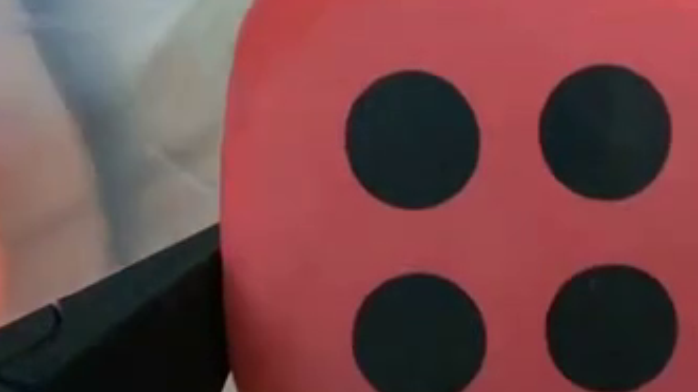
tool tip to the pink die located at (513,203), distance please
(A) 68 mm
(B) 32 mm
B

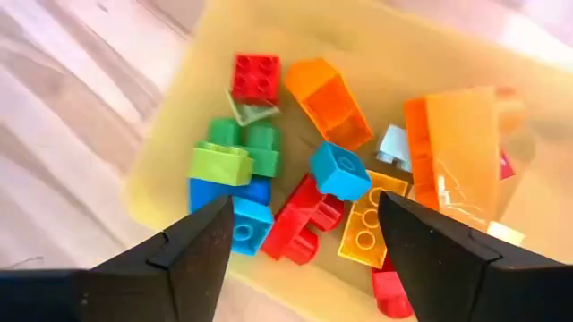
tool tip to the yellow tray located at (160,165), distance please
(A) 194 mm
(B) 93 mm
A

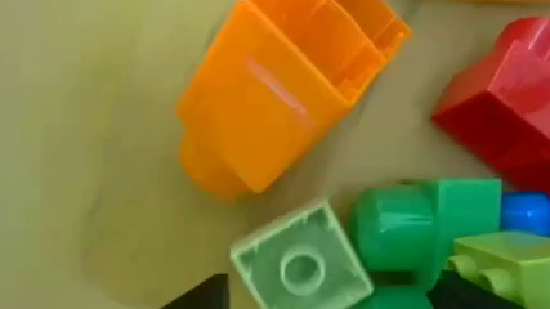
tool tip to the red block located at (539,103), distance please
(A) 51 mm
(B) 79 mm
B

